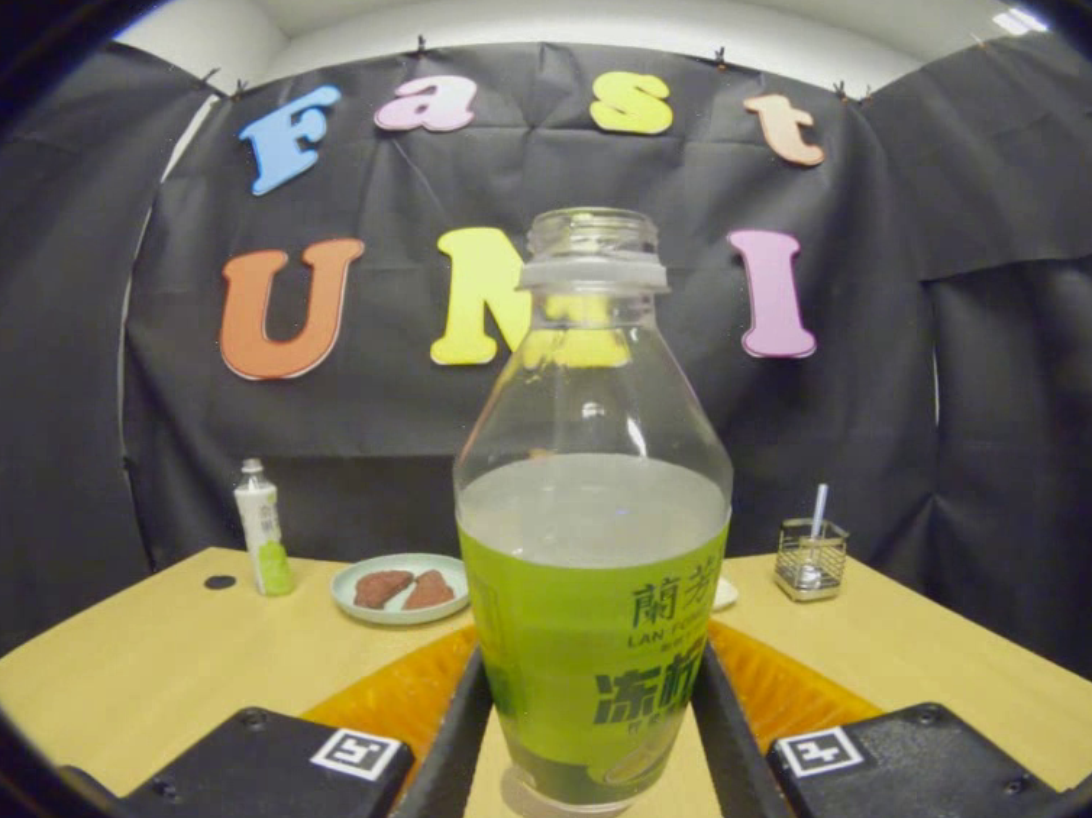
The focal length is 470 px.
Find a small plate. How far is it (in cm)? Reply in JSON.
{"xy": [412, 561], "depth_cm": 64.1}
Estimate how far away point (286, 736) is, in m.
0.061
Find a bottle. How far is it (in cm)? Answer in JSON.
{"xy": [591, 466], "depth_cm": 8.9}
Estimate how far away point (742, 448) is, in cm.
78.2
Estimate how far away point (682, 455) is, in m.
0.095
